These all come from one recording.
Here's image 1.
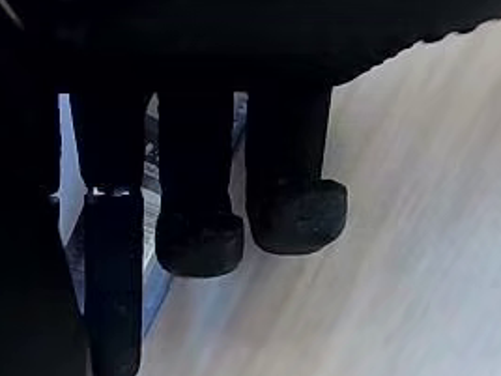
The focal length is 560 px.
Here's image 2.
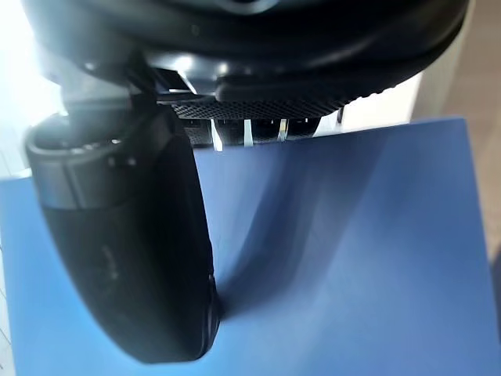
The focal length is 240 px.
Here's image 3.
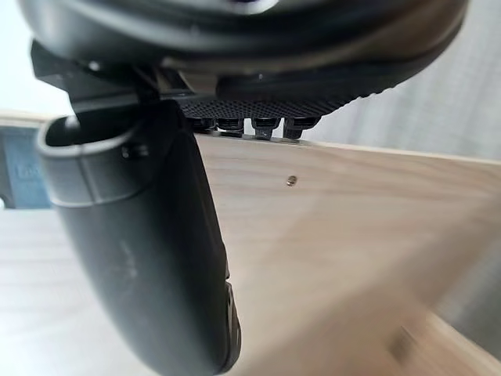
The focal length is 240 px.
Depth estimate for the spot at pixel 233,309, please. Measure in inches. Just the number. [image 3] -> 3.5
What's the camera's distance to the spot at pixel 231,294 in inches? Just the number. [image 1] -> 5.5
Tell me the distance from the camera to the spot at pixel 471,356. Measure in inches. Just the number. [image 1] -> 4.4
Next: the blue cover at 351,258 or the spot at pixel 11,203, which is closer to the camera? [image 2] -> blue cover at 351,258
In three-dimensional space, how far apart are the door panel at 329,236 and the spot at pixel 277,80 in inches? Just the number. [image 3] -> 6.7
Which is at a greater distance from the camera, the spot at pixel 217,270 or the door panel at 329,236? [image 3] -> door panel at 329,236
